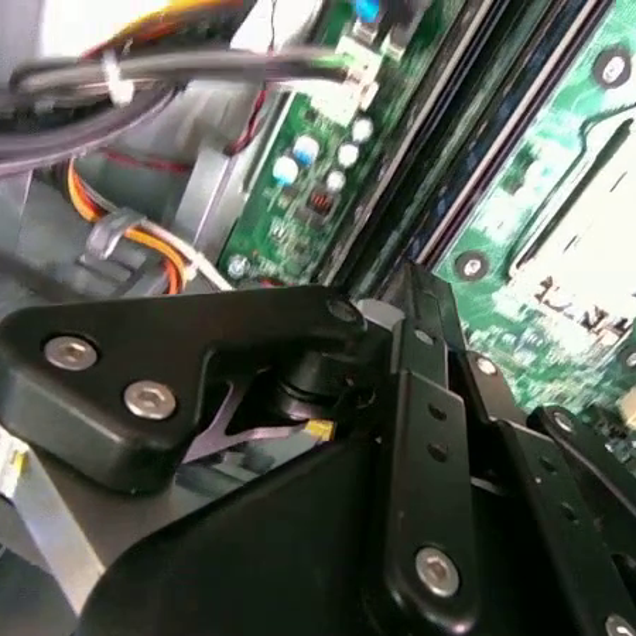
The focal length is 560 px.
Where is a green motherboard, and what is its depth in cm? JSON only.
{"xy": [296, 212], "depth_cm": 19.3}
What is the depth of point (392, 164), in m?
0.167
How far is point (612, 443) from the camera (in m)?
0.236
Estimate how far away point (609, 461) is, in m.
0.113
